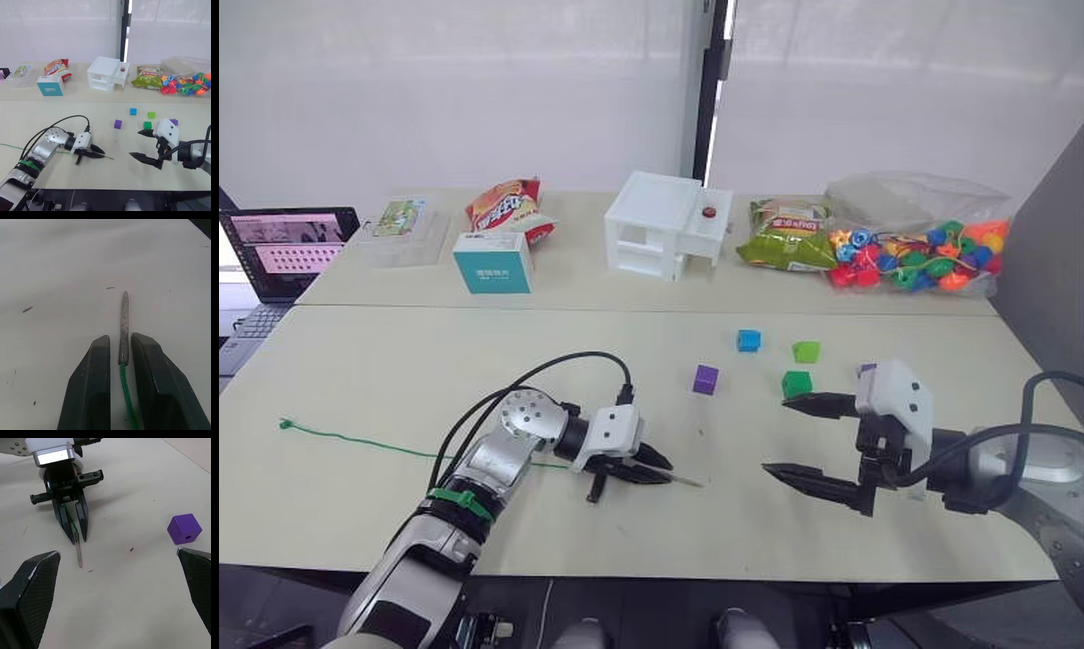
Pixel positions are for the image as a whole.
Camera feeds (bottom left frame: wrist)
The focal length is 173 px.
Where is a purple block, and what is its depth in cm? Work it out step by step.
Position in the image: (183, 528)
Opposite edges: (170, 536), (197, 521)
Span in pixels = sqrt((197 - 170)^2 + (536 - 521)^2) = 31 px
True span ≈ 3.9 cm
Distance = focal length * true span / span in pixels = 173 * 3.9 / 31 = 21.8 cm
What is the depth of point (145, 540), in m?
0.240
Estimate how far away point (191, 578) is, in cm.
8.8
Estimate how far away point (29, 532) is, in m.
0.246
